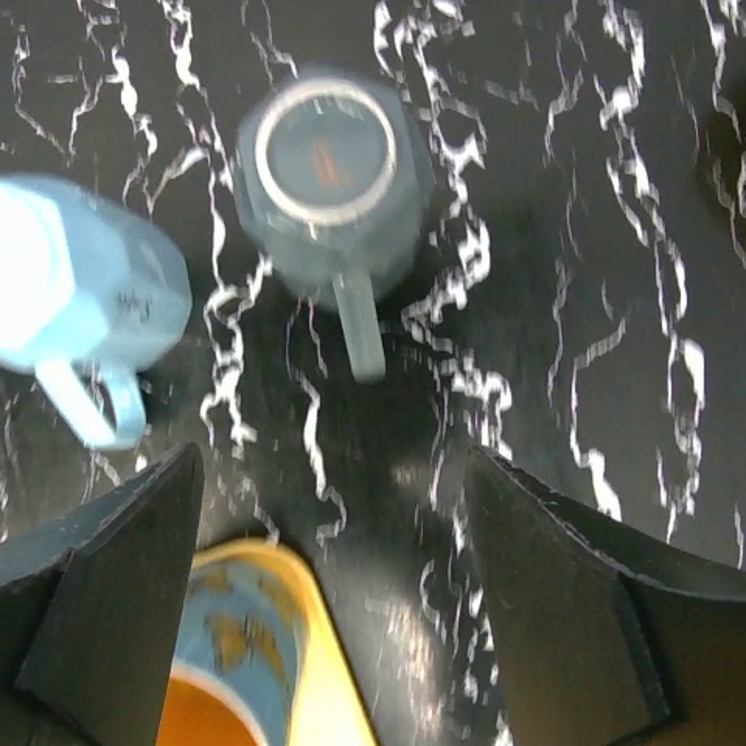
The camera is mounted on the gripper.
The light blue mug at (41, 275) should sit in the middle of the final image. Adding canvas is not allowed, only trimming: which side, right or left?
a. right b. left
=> a
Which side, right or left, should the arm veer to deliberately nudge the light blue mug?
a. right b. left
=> b
